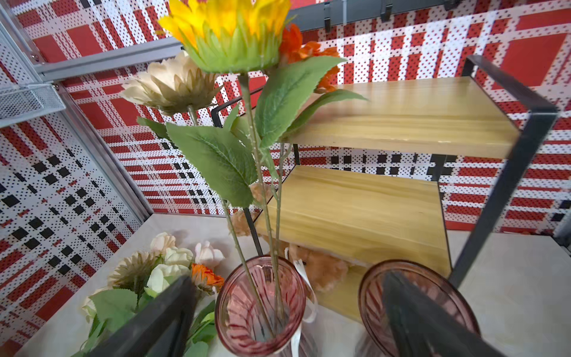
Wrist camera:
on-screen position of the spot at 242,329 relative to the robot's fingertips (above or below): below
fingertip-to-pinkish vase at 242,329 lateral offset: 2 in to the left
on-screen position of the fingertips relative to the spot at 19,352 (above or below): above
